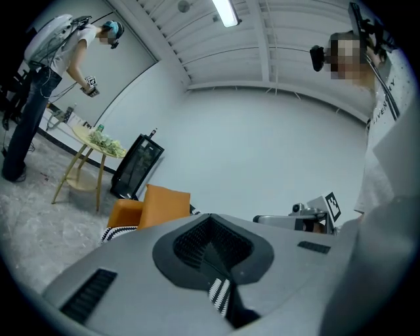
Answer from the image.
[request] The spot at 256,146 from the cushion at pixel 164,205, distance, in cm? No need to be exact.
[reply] 104 cm
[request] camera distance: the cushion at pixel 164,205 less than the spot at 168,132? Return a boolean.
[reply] true
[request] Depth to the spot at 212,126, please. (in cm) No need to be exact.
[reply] 139 cm
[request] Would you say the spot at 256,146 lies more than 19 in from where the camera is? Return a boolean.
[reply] true
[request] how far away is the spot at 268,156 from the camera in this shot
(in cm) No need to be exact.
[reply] 92 cm
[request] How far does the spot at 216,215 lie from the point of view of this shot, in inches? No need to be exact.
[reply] 4 in
